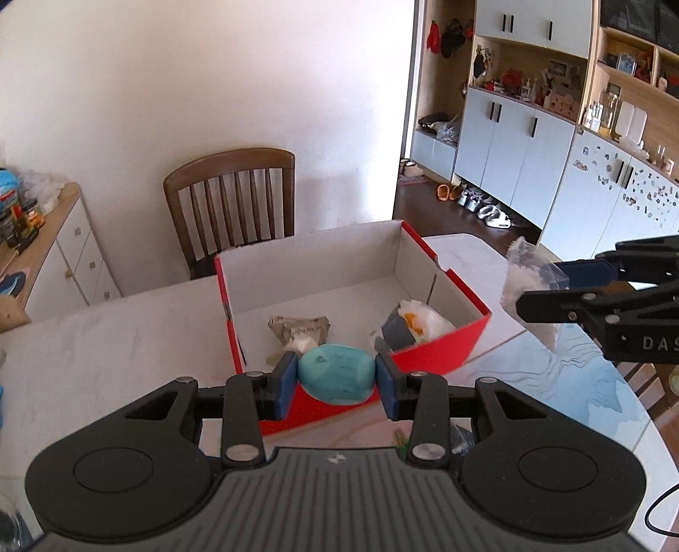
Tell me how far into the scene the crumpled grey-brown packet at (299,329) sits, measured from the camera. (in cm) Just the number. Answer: 39.2
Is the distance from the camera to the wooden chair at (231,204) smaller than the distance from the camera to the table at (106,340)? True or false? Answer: false
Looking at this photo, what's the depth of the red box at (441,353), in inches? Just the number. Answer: 13.4
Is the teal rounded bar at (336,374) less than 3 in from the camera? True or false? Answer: false
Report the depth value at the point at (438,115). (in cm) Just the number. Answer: 275.0
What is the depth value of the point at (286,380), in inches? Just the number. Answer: 4.6
